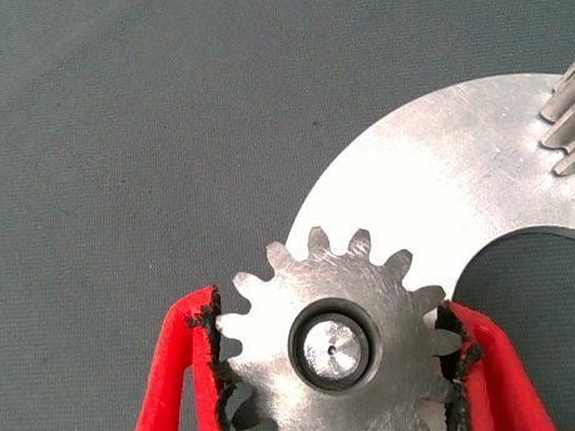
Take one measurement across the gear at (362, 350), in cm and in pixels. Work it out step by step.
Physical size ≈ 3.8 cm
Edge pixels: (230, 372), (456, 335)
Size in the image = sqrt((456 - 230)^2 + (372 - 335)^2) = 229 px
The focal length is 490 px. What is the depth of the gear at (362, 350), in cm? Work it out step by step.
Distance from the camera = focal length * physical size / size in the image = 490 * 3.8 / 229 = 8.1 cm
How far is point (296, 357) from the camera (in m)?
0.08
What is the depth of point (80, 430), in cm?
12.8
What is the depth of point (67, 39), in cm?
16.3
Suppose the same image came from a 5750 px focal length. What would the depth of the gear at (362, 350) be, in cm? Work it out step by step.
Distance from the camera = focal length * physical size / size in the image = 5750 * 3.8 / 229 = 95.4 cm
